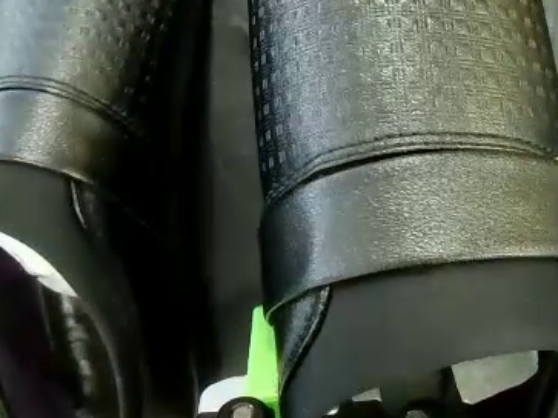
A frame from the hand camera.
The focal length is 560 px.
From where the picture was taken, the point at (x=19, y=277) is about 19.0 cm away.
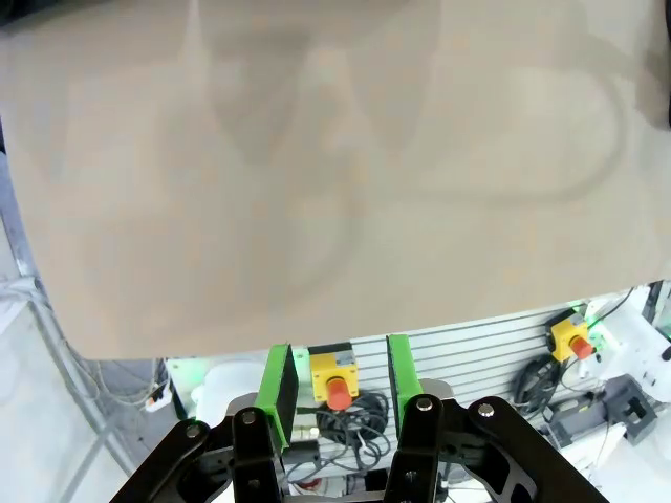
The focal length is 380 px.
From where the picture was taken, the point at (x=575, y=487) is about 6.2 cm away.
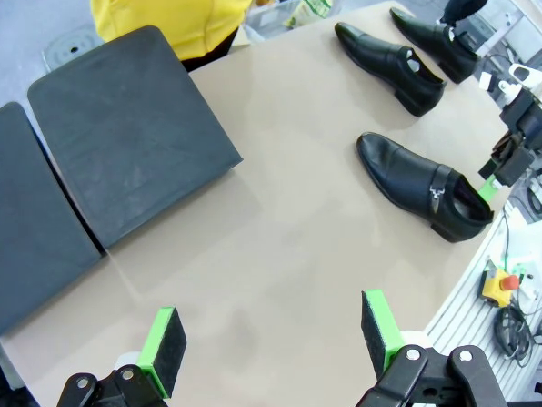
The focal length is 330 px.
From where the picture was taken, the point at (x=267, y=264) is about 46.9 cm away.
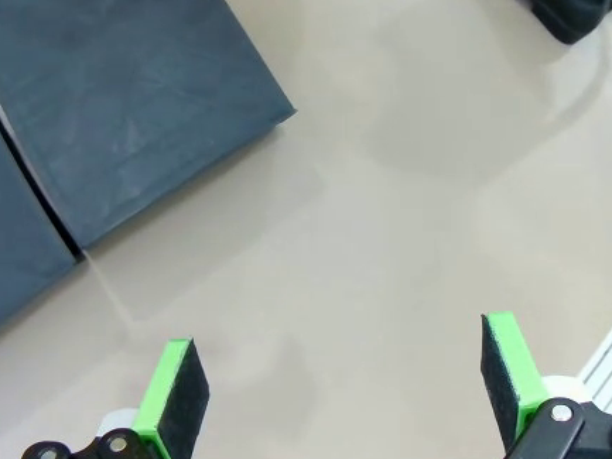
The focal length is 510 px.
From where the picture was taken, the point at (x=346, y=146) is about 50.8 cm away.
